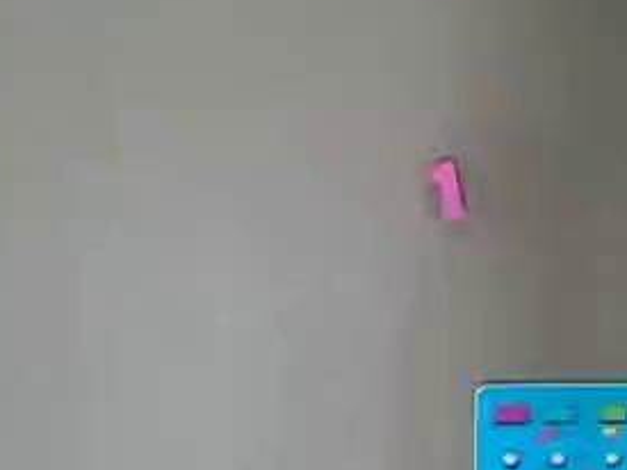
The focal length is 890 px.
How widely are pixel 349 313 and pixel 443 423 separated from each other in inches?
3.92

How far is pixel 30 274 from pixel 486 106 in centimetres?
32.3

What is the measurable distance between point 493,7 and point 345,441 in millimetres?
304

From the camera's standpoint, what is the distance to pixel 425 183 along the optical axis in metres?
0.584

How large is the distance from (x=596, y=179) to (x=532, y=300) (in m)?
0.090

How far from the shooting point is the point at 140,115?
594 millimetres

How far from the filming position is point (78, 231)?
0.604m

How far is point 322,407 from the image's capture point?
60.1 centimetres

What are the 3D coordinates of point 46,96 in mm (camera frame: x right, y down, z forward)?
(-172, -88, 598)

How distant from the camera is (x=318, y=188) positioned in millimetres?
589

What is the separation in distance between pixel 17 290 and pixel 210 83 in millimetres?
191

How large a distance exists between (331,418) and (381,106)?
213mm

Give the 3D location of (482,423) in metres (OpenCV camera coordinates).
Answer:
(0.116, 0.129, 0.593)

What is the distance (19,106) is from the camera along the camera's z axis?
1.968 ft

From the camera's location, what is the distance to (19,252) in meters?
0.608

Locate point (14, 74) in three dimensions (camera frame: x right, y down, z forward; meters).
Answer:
(-0.192, -0.103, 0.598)

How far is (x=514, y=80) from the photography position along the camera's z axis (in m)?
0.574

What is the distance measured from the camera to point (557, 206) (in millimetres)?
578
